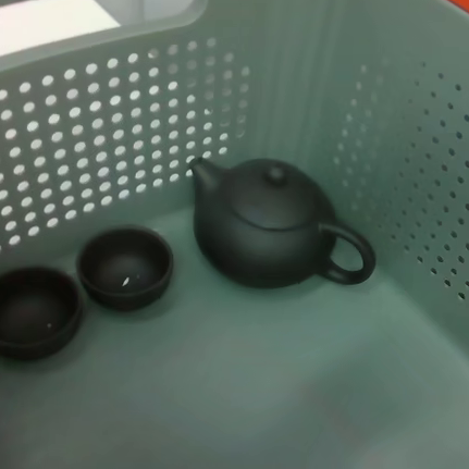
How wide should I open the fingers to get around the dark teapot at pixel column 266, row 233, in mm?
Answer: Approximately 83 mm.
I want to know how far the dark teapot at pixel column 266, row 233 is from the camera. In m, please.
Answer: Somewhere near 0.345 m.
